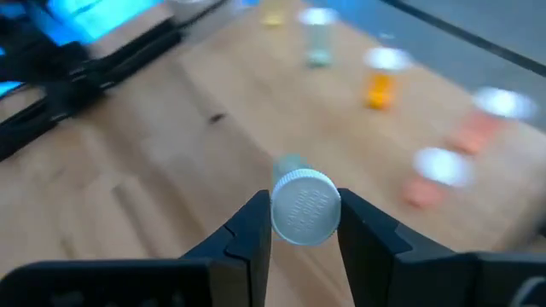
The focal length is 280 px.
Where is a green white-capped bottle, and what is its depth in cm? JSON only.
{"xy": [304, 207], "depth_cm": 9.7}
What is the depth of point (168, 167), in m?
0.468
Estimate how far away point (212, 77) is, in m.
0.346
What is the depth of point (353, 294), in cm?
8.2
